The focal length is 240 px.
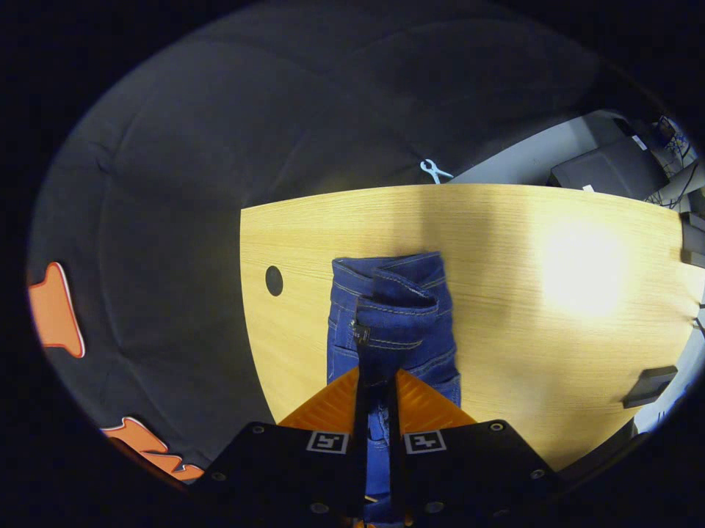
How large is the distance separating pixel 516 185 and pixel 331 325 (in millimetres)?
278

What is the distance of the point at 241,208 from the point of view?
44.6 centimetres

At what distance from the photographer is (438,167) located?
0.740m

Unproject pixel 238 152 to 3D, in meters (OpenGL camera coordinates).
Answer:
(-0.224, 0.242, -0.367)

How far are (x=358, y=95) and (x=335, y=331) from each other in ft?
1.712

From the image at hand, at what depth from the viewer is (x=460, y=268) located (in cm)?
19.2

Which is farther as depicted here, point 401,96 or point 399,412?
point 401,96

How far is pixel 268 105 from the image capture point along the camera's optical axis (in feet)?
1.045

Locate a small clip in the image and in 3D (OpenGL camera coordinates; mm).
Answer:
(435,171), at (286, 375, -739)

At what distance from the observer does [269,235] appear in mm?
381

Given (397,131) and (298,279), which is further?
(397,131)

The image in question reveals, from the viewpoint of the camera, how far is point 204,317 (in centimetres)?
37.0

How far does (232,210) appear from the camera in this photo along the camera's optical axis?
0.425m

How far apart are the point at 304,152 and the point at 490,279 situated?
46.3 cm

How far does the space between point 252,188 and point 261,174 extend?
40 millimetres

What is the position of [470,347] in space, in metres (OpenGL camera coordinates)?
(0.108, -0.088, -0.185)

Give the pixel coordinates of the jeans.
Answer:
(415, 331)

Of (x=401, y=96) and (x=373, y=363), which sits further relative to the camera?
(x=401, y=96)

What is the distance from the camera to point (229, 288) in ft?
1.399
